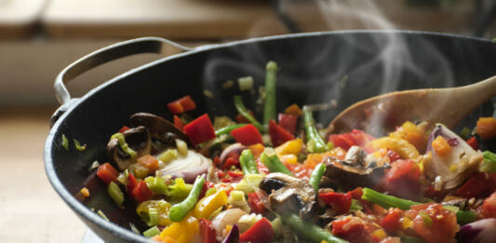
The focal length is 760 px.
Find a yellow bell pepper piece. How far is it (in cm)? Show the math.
Pixel: (395, 146)
Opposite edges: (371, 141), (419, 154)
Size in the image = √((419 - 371)² + (154 - 141)²) = 50 px
Real size ≈ 3.4 cm
Distance from the camera = focal length × real size / size in the image = 760 × 3.4 / 50 = 51.7 cm
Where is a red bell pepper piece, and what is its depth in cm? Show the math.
Pixel: (259, 232)
Opposite edges: (239, 239), (271, 227)
Size in the image = √((271 - 239)² + (239 - 227)²) = 34 px
Real size ≈ 2.0 cm
Distance from the camera = focal length × real size / size in the image = 760 × 2.0 / 34 = 44.7 cm
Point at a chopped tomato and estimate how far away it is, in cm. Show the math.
Pixel: (404, 179)
Opposite edges: (400, 159), (408, 198)
Size in the image = √((408 - 400)² + (198 - 159)²) = 40 px
Real size ≈ 2.6 cm
Distance from the camera = focal length × real size / size in the image = 760 × 2.6 / 40 = 49.4 cm
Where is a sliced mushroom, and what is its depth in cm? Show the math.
Pixel: (354, 170)
Opposite edges: (326, 170), (388, 168)
Size in the image = √((388 - 326)² + (170 - 168)²) = 62 px
Real size ≈ 4.0 cm
Distance from the camera = focal length × real size / size in the image = 760 × 4.0 / 62 = 49.0 cm
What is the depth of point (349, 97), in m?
0.597
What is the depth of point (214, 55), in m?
0.565
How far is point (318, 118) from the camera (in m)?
0.599
